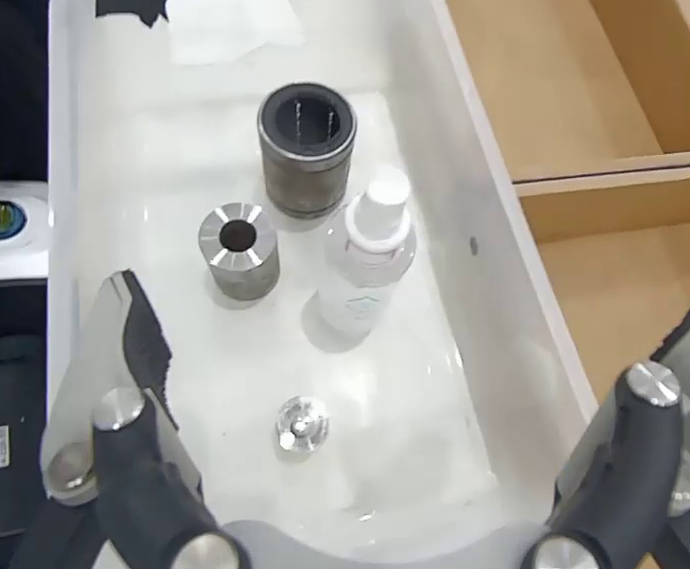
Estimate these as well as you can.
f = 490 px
dist the upright bottle at <368, 267> to point <458, 357>: 117 mm
estimated depth of the upright bottle at <368, 267>: 197 mm
the small metal knob at <303, 423> z-depth: 260 mm
point <348, 478> depth value: 266 mm
measured depth of point <157, 196>: 307 mm
lens-to-point <458, 357> distance: 286 mm
